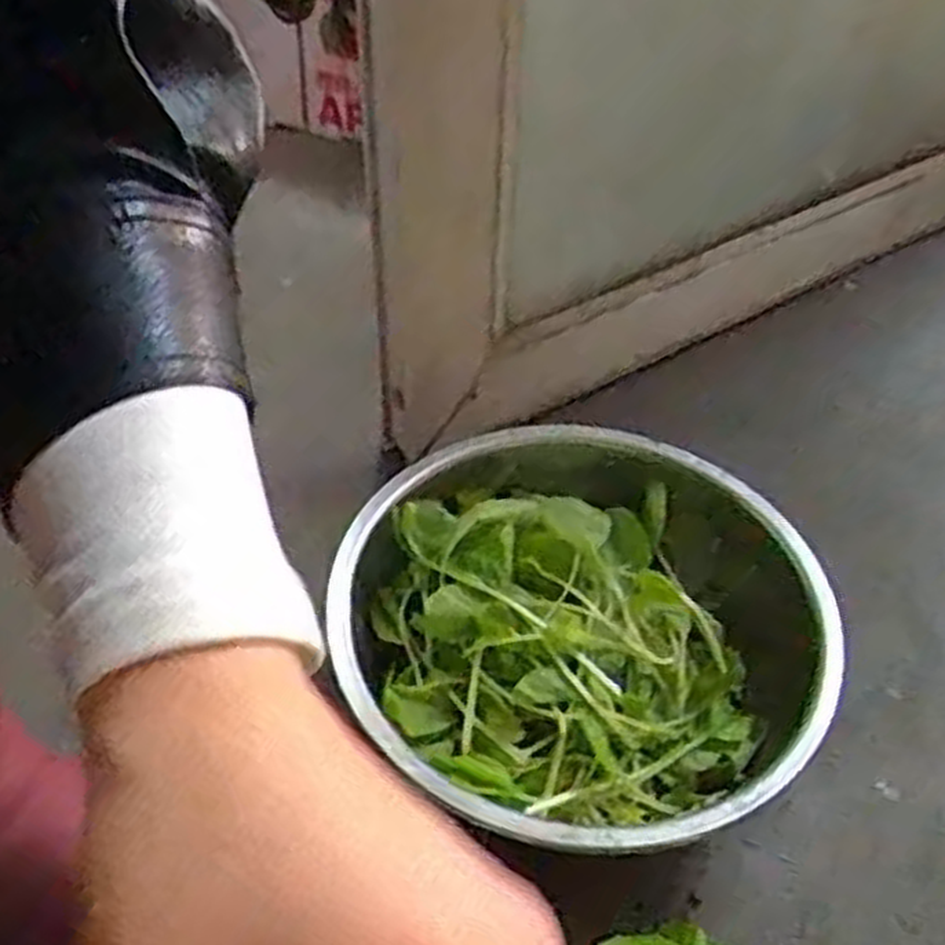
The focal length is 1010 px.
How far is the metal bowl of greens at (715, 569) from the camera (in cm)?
55.4
